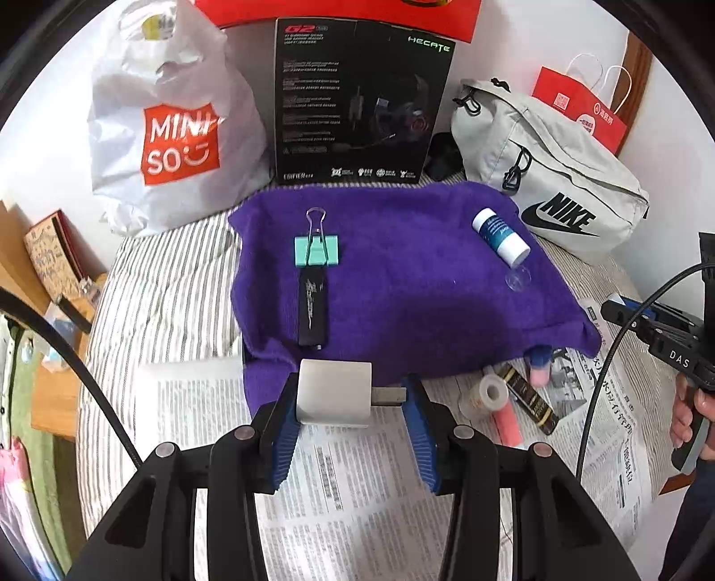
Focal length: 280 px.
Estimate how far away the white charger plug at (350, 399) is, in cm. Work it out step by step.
Physical span ≈ 2.6 cm
Endpoints: (349, 428), (353, 361)
Span in pixels = √((353 - 349)² + (428 - 361)²) = 67 px
Distance = focal length · physical span / span in pixels = 280 · 2.6 / 67 = 10.9 cm
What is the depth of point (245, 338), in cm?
17.5
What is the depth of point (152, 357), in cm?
19.4
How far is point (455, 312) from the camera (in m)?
0.247
